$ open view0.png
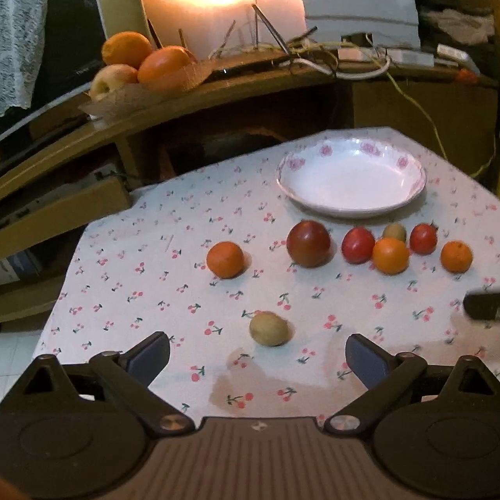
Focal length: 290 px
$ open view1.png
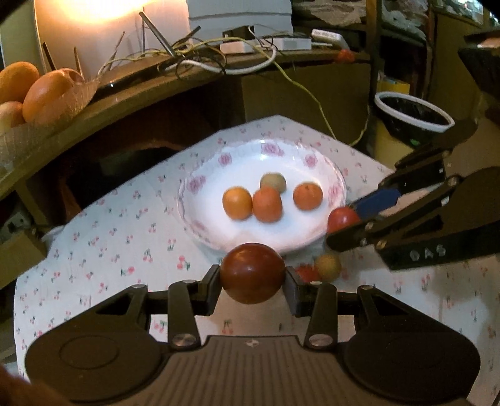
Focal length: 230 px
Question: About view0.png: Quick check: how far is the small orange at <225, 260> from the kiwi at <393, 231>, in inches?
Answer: The estimated distance from the kiwi at <393, 231> to the small orange at <225, 260> is 6.3 inches.

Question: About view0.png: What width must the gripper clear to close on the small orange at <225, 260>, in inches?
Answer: The real-world width of the small orange at <225, 260> is close to 1.4 inches.

